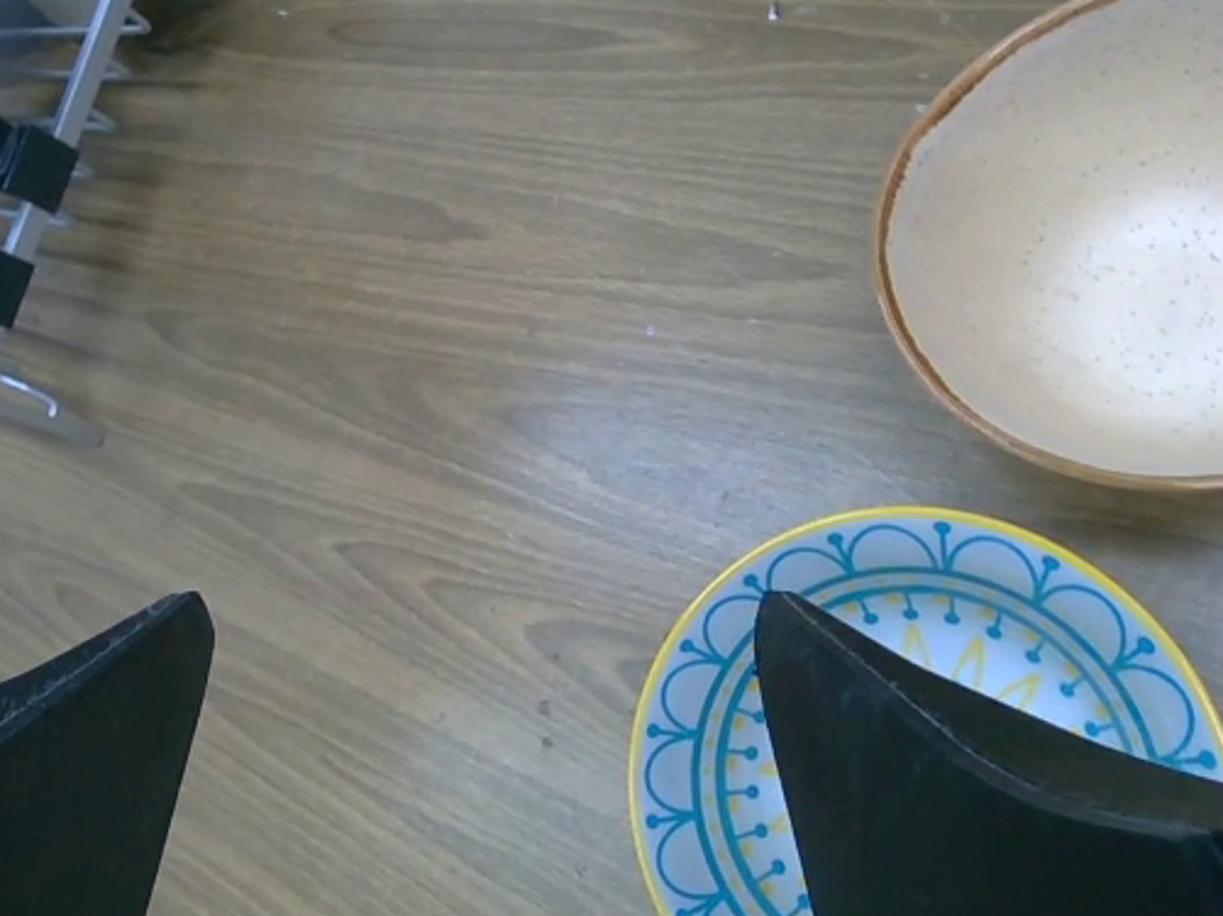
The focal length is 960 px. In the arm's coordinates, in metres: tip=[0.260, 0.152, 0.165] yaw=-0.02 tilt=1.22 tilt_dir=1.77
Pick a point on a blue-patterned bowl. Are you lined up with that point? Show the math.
Blue-patterned bowl: at (994, 607)
Going straight down, the gripper lands at: (710, 670)
Gap right in the picture ≈ 0.064 m
Gap up in the picture ≈ 0.011 m
Picture right, in the arm's axes = (cos(yaw), sin(yaw)) = (cos(-0.02), sin(-0.02)) = (1.000, -0.020)
Picture up, in the arm's axes = (-sin(yaw), cos(yaw)) = (0.020, 1.000)
Move = gap right * picture right + gap up * picture up = 0.064 * (1.000, -0.020) + 0.011 * (0.020, 1.000) = (0.064, 0.010) m
Goal = tip + move = (0.260, 0.152) + (0.064, 0.010) = (0.324, 0.162) m
Distance to move = sqrt(0.064^2 + 0.010^2) = 0.065 m
Lined up (within 0.02 m)? 0.065 >= 0.02, so no
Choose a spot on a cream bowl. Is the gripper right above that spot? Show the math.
Cream bowl: at (1082, 245)
Going straight down, the gripper lands at: (710, 670)
Gap right in the picture ≈ 0.097 m
Gap up in the picture ≈ 0.103 m
Picture right, in the arm's axes = (cos(yaw), sin(yaw)) = (cos(-0.02), sin(-0.02)) = (1.000, -0.020)
Picture up, in the arm's axes = (-sin(yaw), cos(yaw)) = (0.020, 1.000)
Move = gap right * picture right + gap up * picture up = 0.097 * (1.000, -0.020) + 0.103 * (0.020, 1.000) = (0.099, 0.101) m
Goal = tip + move = (0.260, 0.152) + (0.099, 0.101) = (0.359, 0.253) m
Distance to move = sqrt(0.099^2 + 0.101^2) = 0.141 m
Lined up (within 0.02 m)? 0.141 >= 0.02, so no
